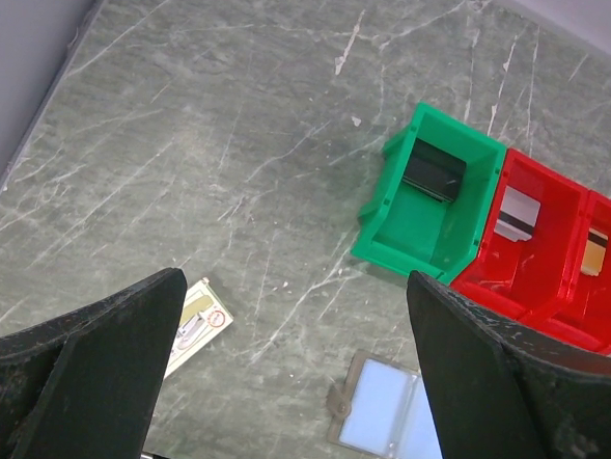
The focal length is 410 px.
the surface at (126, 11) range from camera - 46.9 cm.
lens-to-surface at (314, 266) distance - 47.8 cm.
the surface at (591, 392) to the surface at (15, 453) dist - 9.3 cm.
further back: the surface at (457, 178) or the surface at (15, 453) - The surface at (457, 178).
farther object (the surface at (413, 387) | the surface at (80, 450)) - The surface at (413, 387).
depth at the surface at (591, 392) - 6.0 cm.
